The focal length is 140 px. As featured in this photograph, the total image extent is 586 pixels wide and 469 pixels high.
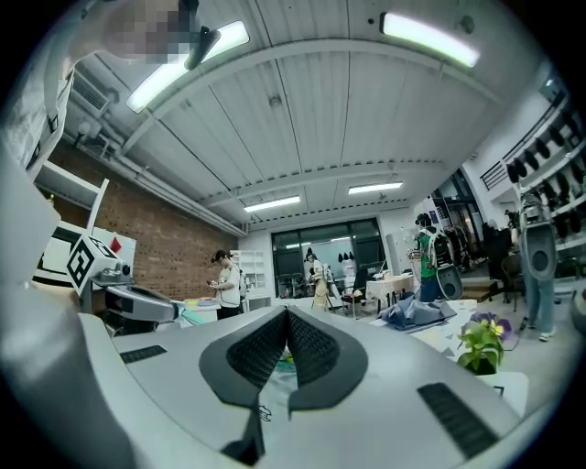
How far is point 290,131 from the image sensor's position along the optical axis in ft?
5.27

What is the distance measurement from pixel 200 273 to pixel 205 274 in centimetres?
15.4

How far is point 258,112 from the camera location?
4.255ft

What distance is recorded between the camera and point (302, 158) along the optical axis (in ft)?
6.95

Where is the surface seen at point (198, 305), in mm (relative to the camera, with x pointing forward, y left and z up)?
(1561, 1246, -923)

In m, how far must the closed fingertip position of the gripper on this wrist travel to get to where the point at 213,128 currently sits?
2.19

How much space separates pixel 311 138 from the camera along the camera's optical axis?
1740 millimetres

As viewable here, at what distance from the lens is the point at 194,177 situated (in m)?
2.13

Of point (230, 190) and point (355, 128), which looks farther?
point (230, 190)

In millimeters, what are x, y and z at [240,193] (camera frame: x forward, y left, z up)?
(2608, 997, 879)

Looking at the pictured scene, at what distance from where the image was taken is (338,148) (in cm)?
192.4

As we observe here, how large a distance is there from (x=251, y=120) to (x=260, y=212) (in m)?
2.60

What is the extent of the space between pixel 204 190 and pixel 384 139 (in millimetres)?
3431

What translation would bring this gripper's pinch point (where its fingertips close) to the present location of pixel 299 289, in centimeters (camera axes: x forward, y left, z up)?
(382.8, -29.7, -150.0)

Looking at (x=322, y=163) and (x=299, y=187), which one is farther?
(x=299, y=187)

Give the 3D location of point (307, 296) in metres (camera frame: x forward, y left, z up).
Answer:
(3.842, -0.501, -1.722)

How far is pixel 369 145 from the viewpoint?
1.81 meters

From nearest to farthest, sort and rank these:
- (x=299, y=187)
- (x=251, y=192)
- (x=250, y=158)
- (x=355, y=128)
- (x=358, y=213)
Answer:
1. (x=355, y=128)
2. (x=250, y=158)
3. (x=251, y=192)
4. (x=299, y=187)
5. (x=358, y=213)

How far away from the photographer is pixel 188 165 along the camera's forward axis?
1.84m

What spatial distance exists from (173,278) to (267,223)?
297.2 cm

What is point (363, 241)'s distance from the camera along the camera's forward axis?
394.2cm

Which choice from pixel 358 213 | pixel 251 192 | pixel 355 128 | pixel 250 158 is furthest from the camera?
pixel 358 213

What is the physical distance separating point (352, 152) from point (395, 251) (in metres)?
2.71

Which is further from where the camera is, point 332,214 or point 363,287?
point 332,214

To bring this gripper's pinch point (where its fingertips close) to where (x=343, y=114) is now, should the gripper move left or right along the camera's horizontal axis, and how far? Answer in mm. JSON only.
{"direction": "right", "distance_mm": 693}

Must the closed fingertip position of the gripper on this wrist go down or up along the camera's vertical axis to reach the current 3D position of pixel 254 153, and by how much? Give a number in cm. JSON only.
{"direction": "up", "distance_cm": 135.8}

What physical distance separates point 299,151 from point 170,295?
3323 millimetres
